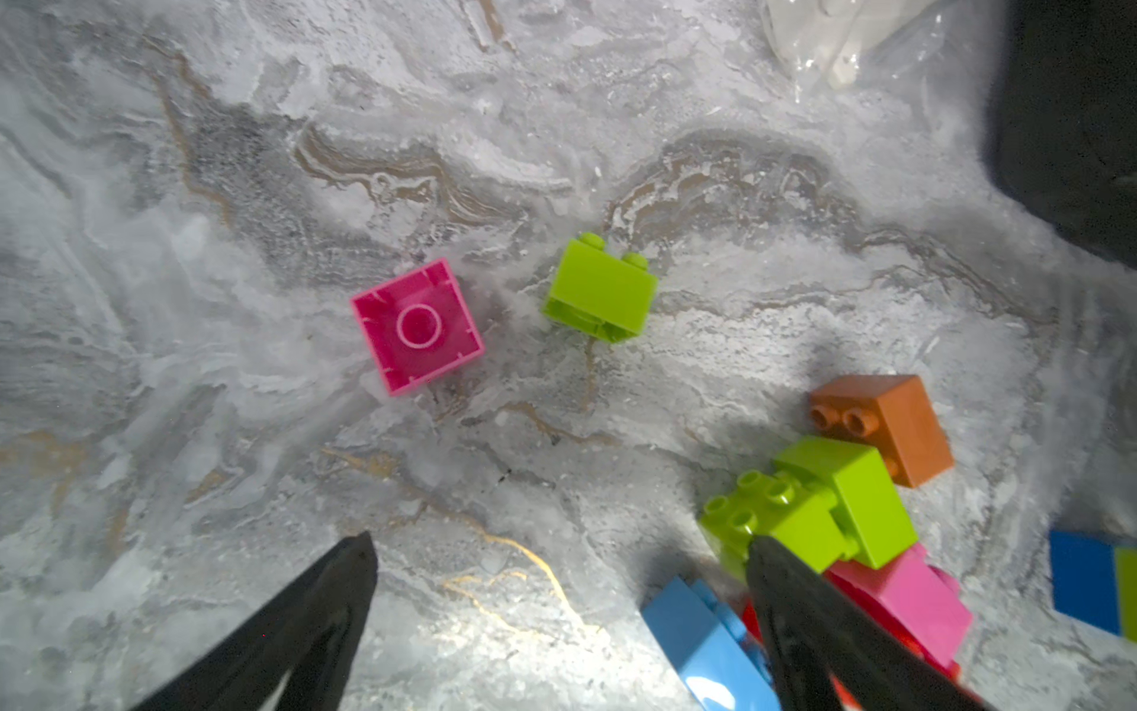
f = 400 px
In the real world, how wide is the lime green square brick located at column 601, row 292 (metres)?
Around 0.031 m
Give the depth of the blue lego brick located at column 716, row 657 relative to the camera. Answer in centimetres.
Around 11.8 cm
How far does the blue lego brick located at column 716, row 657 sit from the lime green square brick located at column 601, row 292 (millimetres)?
Around 108 mm
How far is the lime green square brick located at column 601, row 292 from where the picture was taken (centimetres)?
Around 12.5 cm
